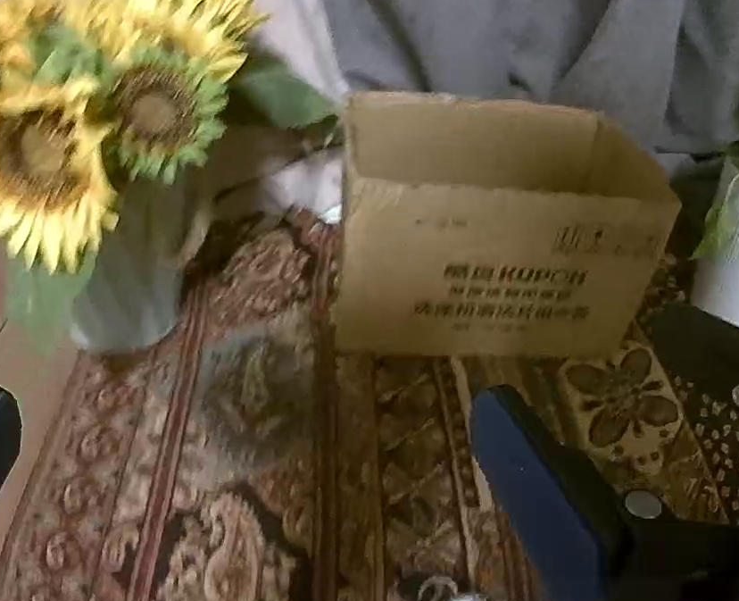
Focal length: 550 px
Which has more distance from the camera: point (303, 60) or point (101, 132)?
point (303, 60)
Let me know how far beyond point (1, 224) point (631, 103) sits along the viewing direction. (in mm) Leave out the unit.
193
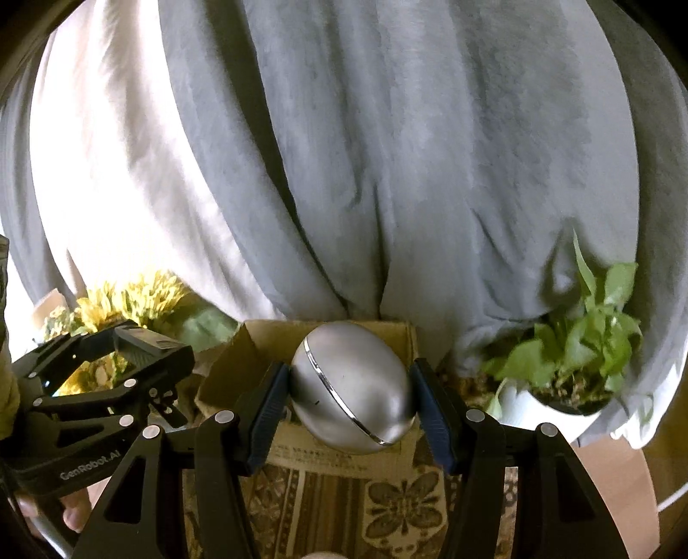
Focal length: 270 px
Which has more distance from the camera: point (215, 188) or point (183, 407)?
point (183, 407)
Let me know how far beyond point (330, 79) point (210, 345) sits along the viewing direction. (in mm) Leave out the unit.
132
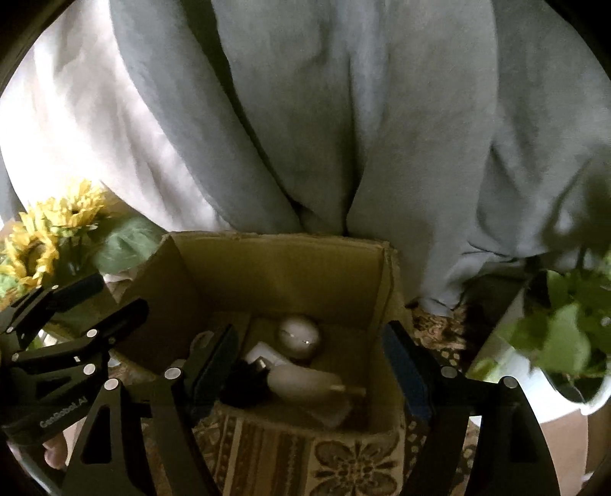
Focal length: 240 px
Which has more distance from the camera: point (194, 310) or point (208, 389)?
point (194, 310)
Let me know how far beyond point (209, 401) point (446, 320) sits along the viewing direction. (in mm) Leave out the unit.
195
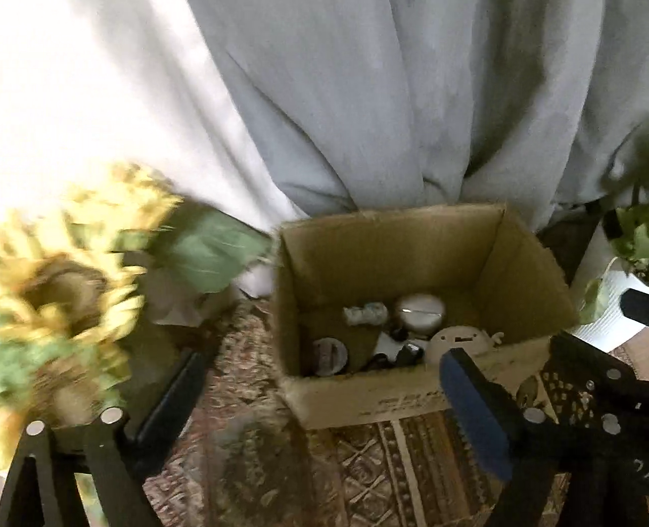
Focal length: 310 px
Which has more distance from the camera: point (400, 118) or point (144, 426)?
point (400, 118)
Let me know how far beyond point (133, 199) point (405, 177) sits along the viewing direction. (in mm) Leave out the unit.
95
